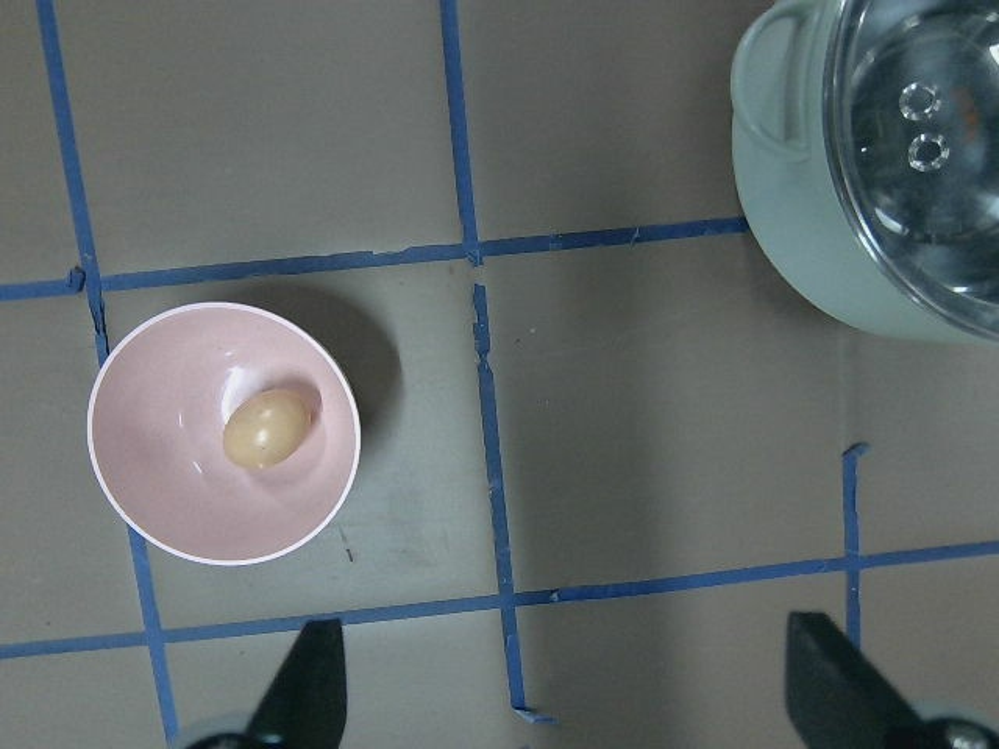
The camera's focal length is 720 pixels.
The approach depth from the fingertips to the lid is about 268 mm.
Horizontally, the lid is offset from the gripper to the right.
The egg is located 309 mm from the end effector's fingertips.
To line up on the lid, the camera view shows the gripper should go up.
